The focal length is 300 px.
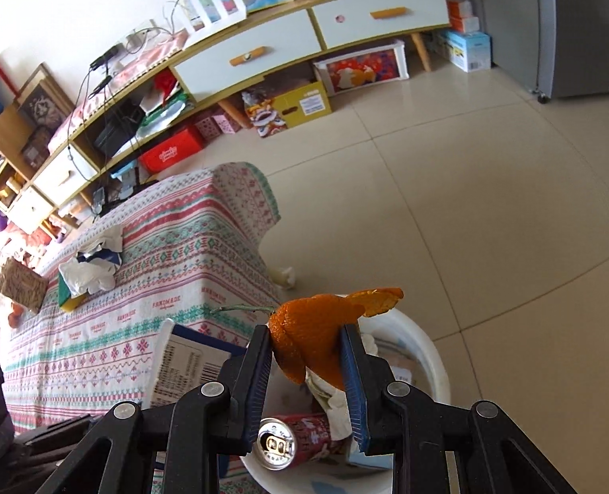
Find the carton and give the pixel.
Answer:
(187, 359)

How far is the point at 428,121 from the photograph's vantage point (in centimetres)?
77.3

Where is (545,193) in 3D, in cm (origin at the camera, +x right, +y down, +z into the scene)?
(57.0, -13.1, 52.5)

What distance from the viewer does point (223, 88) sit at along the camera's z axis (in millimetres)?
874

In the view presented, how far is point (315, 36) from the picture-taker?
30.36 inches

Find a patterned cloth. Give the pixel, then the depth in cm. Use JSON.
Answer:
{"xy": [147, 264], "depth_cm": 34.4}

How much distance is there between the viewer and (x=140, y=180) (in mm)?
1042

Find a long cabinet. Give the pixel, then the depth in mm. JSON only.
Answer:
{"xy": [266, 45], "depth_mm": 777}

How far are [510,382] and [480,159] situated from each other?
539 millimetres

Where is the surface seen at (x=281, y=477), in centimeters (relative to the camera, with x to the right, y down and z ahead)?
(-1.9, 18.6, 18.6)

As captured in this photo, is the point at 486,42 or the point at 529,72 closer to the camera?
the point at 529,72

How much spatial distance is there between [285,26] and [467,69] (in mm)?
692

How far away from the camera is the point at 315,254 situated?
0.652 m

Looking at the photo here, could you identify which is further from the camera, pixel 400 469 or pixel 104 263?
pixel 104 263

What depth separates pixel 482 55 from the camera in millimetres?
801

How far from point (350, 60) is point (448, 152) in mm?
506

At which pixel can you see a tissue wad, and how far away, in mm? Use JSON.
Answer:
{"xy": [284, 278], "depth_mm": 600}

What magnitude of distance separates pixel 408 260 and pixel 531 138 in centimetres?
55.6

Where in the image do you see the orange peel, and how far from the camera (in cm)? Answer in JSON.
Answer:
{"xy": [306, 351], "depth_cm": 9.1}

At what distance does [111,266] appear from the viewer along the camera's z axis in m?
0.360

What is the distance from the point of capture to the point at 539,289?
43.3cm

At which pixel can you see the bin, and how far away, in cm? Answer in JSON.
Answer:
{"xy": [434, 359], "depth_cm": 18.8}

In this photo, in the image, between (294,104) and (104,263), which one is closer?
(104,263)
